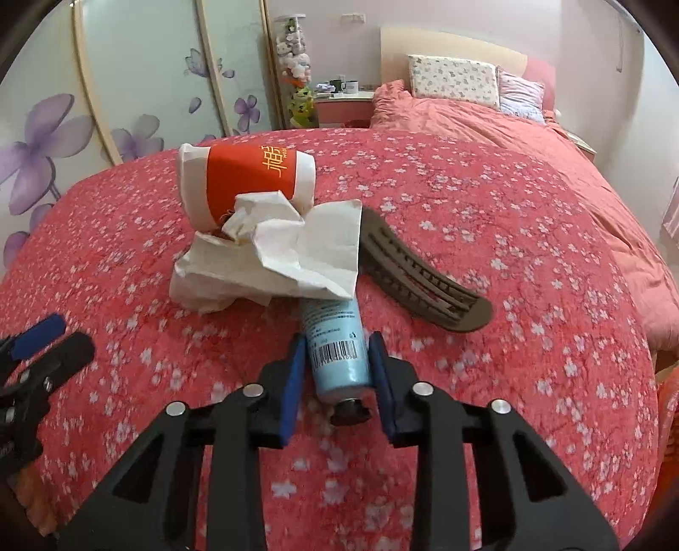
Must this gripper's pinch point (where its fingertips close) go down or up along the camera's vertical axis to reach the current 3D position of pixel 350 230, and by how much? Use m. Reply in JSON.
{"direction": "up", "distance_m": 0.061}

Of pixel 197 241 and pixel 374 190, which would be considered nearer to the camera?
pixel 197 241

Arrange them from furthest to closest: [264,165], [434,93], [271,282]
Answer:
[434,93] → [264,165] → [271,282]

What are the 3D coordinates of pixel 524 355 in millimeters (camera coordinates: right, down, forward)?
(105, 45, 116)

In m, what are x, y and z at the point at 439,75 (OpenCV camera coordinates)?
(0.659, -1.341, 1.268)

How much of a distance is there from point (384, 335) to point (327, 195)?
0.14m

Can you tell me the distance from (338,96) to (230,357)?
6.158 ft

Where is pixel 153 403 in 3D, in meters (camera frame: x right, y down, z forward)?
(-0.106, 0.072, 0.107)

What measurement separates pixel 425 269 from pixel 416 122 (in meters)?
1.17

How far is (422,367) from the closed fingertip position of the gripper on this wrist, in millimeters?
42

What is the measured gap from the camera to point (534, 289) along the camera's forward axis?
0.14 metres

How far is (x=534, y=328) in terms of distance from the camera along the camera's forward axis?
0.413 ft

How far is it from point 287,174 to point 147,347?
0.462 ft

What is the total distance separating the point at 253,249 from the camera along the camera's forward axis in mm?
113

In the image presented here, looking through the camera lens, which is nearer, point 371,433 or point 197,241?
point 371,433

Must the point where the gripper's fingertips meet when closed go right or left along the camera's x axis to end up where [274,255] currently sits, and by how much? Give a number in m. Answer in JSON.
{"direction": "left", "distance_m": 0.030}

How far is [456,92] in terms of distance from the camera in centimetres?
129.3

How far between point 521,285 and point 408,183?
0.443 feet

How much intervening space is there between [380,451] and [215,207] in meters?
0.15

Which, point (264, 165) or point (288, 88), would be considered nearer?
point (264, 165)

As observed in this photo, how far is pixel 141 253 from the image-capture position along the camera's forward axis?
7.41 inches

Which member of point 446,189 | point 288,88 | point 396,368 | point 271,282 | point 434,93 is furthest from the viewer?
point 288,88

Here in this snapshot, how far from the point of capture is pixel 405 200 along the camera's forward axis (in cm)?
20.8

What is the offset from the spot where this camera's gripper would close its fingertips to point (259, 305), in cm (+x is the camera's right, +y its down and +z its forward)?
(-4.9, -2.0, 1.9)

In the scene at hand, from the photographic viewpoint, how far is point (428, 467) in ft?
0.15

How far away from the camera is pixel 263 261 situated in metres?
0.11

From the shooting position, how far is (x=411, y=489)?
3.25 inches
